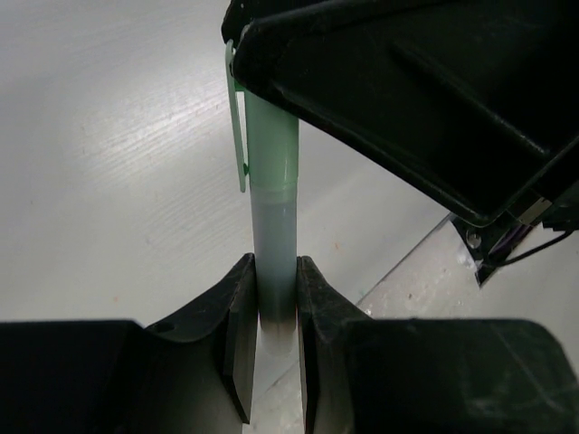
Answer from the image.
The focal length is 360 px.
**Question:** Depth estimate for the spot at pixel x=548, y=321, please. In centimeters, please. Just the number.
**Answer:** 56.1

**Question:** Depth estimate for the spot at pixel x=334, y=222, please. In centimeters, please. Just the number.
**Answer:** 41.2

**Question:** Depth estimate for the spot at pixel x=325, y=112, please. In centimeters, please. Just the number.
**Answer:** 8.4

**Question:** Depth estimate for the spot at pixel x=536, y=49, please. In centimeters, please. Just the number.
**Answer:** 8.2

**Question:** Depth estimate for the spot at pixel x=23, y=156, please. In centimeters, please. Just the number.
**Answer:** 29.0

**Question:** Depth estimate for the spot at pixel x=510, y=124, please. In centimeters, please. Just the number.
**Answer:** 8.7

